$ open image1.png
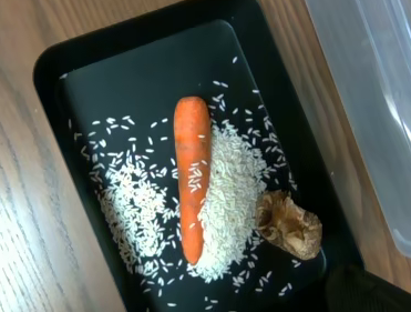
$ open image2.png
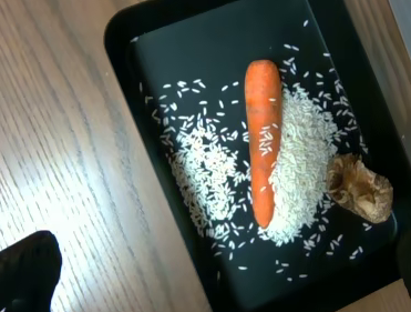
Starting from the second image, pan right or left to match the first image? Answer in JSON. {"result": "right"}
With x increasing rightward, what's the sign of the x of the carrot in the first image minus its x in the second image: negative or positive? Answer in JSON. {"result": "negative"}
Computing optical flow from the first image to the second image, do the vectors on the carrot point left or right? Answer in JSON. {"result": "right"}
